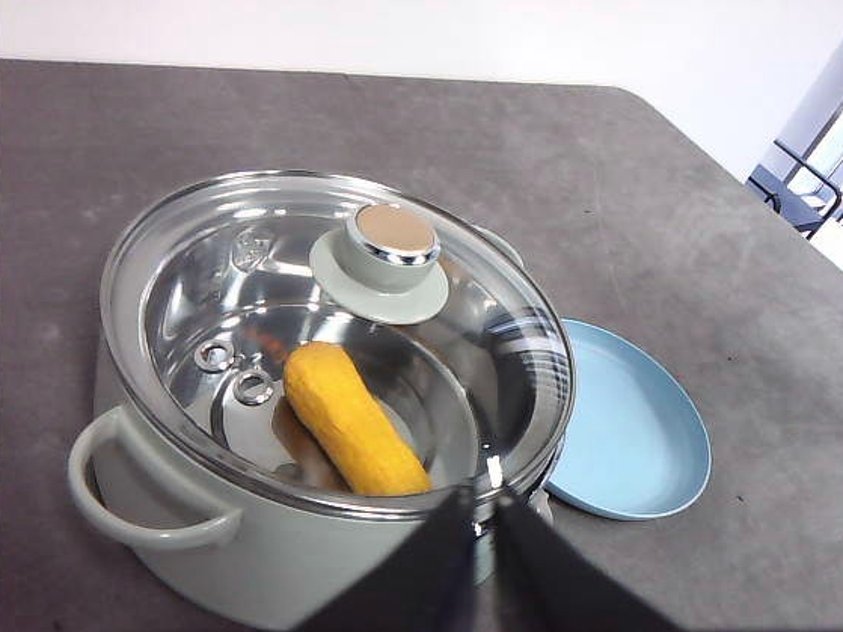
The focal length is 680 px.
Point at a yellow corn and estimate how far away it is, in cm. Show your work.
Position in the image: (355, 420)
Endpoints: (321, 447), (382, 405)
Size in pixels = √((382 - 321)² + (447 - 405)²) = 74 px
Actual size ≈ 4.0 cm
Distance = focal length × actual size / size in pixels = 680 × 4.0 / 74 = 36.8 cm
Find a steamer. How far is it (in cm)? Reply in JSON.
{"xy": [294, 436], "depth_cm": 40.2}
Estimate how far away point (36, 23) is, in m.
0.614
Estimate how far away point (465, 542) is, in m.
0.106
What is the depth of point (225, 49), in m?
0.734
